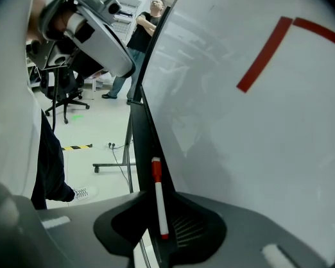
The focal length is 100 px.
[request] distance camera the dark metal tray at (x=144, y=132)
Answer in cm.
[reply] Its depth is about 19.3 cm.
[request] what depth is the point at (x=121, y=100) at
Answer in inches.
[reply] It's about 58.0 in away.
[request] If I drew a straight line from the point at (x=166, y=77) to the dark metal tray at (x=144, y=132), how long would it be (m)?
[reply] About 0.118 m, straight-line.
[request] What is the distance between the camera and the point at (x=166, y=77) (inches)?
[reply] Around 7.0 in.
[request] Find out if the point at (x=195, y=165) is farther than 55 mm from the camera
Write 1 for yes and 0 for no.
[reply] 1
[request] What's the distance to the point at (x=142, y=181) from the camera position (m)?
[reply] Maybe 0.129 m.
